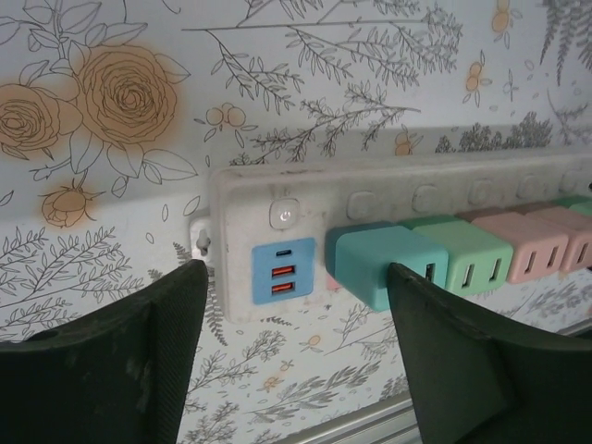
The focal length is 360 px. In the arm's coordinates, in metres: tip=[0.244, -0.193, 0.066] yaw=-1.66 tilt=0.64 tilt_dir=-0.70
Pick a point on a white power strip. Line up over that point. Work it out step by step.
White power strip: pixel (346, 193)
Spot straight below the gripper: (271, 241)
Gap right in the picture: about 0.039 m
Gap up in the picture: about 0.021 m
Picture right, in the arm's axes = (cos(yaw), sin(yaw)) = (cos(-1.66), sin(-1.66)) = (-0.089, -0.996)
Picture up, in the arm's axes = (-sin(yaw), cos(yaw)) = (0.996, -0.089)
Move = gap right * picture right + gap up * picture up = 0.039 * (-0.089, -0.996) + 0.021 * (0.996, -0.089) = (0.017, -0.041) m
New position = tip + move = (0.244, -0.193) + (0.017, -0.041) = (0.261, -0.234) m
Length of the move = sqrt(0.017^2 + (-0.041)^2) = 0.044 m
Lined up before the move (within 0.02 m)? 0.044 >= 0.02, so no
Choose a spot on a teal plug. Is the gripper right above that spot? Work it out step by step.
Teal plug: pixel (361, 252)
Spot straight below the gripper: (271, 241)
Gap right in the picture: about 0.032 m
Gap up in the picture: about 0.001 m
Picture right, in the arm's axes = (cos(yaw), sin(yaw)) = (cos(-1.66), sin(-1.66)) = (-0.089, -0.996)
Picture up, in the arm's axes = (-sin(yaw), cos(yaw)) = (0.996, -0.089)
Move = gap right * picture right + gap up * picture up = 0.032 * (-0.089, -0.996) + 0.001 * (0.996, -0.089) = (-0.002, -0.032) m
New position = tip + move = (0.244, -0.193) + (-0.002, -0.032) = (0.242, -0.225) m
Length of the move = sqrt((-0.002)^2 + (-0.032)^2) = 0.032 m
Lined up (within 0.02 m)? 0.032 >= 0.02, so no
